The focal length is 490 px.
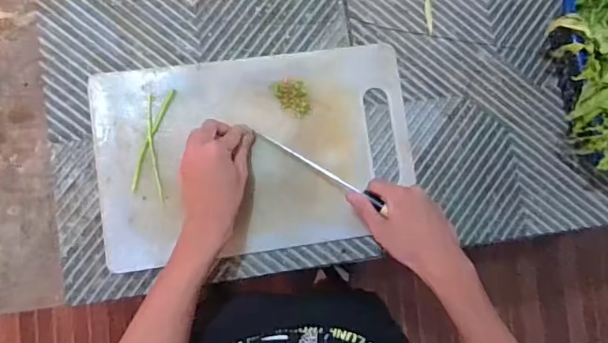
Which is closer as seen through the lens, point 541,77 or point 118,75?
point 118,75

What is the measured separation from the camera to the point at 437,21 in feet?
2.216

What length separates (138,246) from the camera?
2.008 feet

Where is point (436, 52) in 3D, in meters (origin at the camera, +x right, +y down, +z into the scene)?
(0.181, -0.163, 0.675)

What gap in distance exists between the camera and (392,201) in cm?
56.0

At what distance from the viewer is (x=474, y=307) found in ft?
1.654

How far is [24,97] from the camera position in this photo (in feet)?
2.059

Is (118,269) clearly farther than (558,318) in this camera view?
No

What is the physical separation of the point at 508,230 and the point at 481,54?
0.242 m

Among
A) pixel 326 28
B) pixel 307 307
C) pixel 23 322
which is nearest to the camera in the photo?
pixel 307 307

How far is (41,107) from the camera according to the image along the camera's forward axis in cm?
62.3

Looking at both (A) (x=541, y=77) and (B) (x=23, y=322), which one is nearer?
(A) (x=541, y=77)

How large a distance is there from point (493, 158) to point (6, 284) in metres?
0.644

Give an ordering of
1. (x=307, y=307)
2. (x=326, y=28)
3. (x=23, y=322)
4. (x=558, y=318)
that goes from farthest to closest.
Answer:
(x=558, y=318) > (x=23, y=322) > (x=326, y=28) > (x=307, y=307)

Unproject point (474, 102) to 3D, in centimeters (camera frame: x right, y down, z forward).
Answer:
(23.3, -9.4, 67.0)

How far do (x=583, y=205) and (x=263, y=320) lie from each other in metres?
0.465

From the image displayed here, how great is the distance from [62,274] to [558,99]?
68.7cm

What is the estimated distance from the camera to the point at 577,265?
5.294 ft

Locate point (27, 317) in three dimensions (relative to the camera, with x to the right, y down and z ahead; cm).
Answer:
(-82.5, 43.4, 146.8)

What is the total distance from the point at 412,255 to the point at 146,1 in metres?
0.462

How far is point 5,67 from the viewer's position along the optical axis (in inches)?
24.69

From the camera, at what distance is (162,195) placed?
617 millimetres

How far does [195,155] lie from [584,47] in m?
0.478
